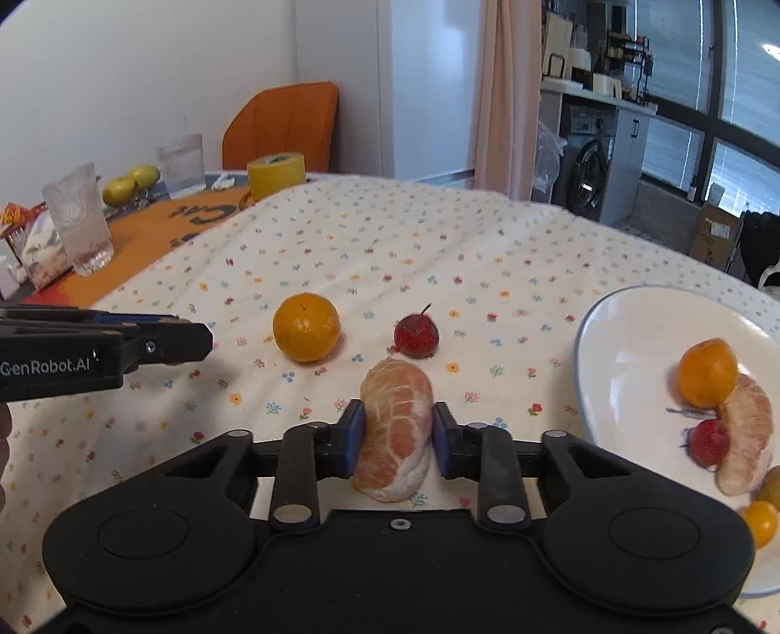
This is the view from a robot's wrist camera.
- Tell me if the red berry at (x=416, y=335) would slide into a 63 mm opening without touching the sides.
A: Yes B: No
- A
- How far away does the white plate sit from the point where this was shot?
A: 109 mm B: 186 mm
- B
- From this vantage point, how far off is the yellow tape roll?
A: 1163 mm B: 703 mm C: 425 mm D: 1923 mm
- C
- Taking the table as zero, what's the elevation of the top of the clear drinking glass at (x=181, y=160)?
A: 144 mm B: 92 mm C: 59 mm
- B
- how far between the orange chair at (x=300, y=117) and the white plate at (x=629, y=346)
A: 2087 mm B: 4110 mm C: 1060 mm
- C
